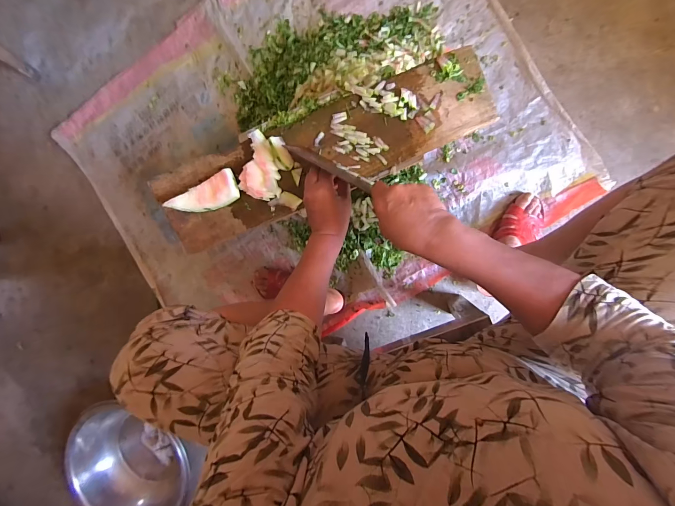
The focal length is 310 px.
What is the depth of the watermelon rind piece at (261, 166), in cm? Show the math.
Edge pixels: (262, 134), (249, 195)
True size ~ 11.2 cm
Size in pixels = sqrt((262 - 249)**2 + (195 - 134)**2) = 62 px
Depth = focal length * true size / size in pixels = 310 * 11.2 / 62 = 56.0 cm
